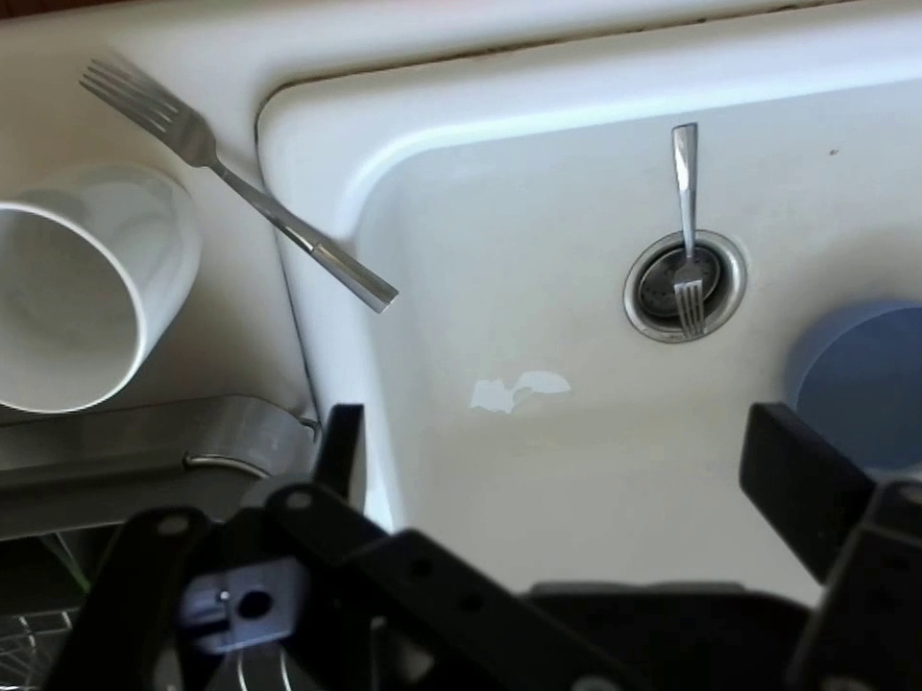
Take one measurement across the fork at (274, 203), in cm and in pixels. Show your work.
Actual size: about 21.0 cm
Endpoints: (91, 62), (395, 296)
Apparent size = sqrt((395 - 91)^2 + (296 - 62)^2) = 384 px
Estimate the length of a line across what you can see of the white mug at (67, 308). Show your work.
Actual size: about 9.4 cm
Endpoints: (27, 189), (98, 401)
Apparent size = sqrt((98 - 27)^2 + (401 - 189)^2) = 224 px
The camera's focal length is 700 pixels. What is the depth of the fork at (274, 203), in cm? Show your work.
Distance = focal length * actual size / apparent size = 700 * 21.0 / 384 = 38.3 cm
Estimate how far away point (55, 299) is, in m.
0.375
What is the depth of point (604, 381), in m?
0.709
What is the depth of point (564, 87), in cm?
38.3
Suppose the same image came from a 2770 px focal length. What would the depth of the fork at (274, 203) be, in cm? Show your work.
Distance = focal length * actual size / apparent size = 2770 * 21.0 / 384 = 151.5 cm
